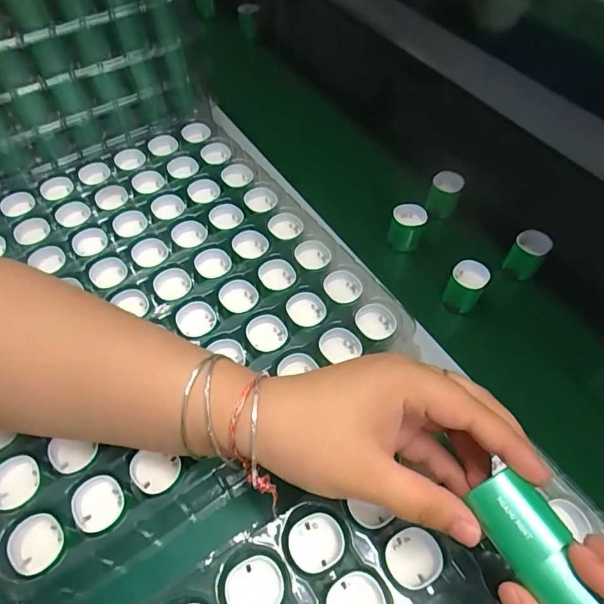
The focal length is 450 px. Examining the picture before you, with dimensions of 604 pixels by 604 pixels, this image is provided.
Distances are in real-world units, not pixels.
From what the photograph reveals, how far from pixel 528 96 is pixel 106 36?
3.357 ft

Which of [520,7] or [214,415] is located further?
[520,7]

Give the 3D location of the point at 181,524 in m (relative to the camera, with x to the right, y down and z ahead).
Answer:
(-0.077, 0.141, 0.286)

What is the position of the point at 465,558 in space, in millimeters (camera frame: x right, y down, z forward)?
(89, 139, 246)

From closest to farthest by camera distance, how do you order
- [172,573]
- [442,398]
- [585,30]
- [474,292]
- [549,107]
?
[442,398] < [172,573] < [474,292] < [549,107] < [585,30]

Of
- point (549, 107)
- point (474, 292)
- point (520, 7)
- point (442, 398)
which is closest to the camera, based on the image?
point (442, 398)

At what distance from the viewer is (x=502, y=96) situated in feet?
3.513

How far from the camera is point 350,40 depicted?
1.225m

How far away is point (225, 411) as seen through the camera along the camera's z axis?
0.749 ft

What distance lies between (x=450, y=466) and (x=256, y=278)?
7.62 inches

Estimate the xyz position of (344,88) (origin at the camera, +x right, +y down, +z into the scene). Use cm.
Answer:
(13.1, -65.6, 140.0)

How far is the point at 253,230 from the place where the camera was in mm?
384

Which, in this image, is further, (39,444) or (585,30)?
(585,30)

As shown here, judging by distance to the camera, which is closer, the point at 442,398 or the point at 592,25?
the point at 442,398

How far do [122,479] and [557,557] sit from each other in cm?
23.1

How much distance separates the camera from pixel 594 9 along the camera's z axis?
131.0 centimetres

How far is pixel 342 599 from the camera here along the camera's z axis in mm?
247

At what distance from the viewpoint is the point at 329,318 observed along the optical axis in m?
0.329

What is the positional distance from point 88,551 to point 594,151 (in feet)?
4.392

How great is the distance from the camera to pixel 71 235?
37.9cm

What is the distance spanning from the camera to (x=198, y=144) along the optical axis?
44.4cm

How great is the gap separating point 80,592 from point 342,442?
191 mm

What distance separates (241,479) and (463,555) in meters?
0.141
